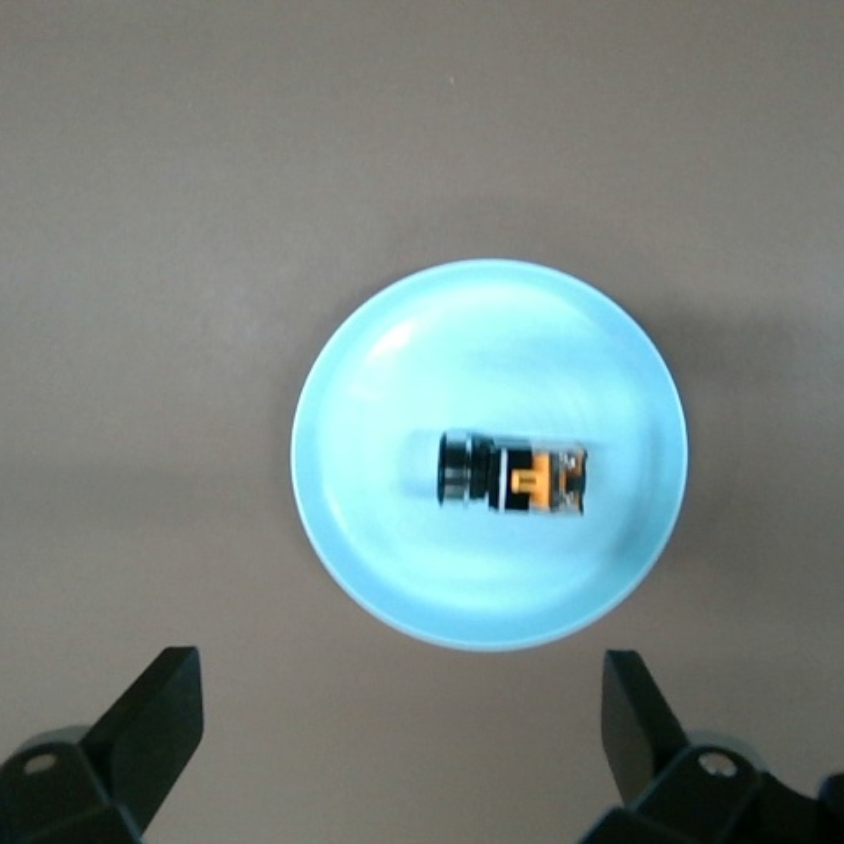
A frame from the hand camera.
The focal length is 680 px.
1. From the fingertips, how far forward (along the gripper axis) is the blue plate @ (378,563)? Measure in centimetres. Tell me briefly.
Along the tool axis, the blue plate @ (378,563) sits beyond the tool tip by 17.3 centimetres.
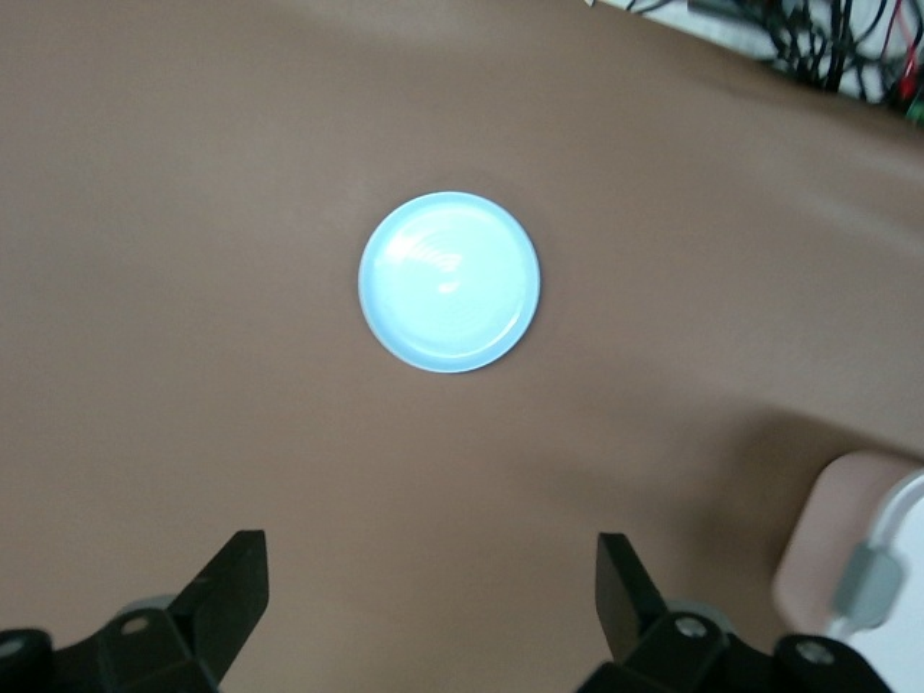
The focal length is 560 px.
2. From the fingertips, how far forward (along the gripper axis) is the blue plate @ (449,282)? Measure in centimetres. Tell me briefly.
Along the tool axis, the blue plate @ (449,282) sits beyond the tool tip by 43.6 centimetres.
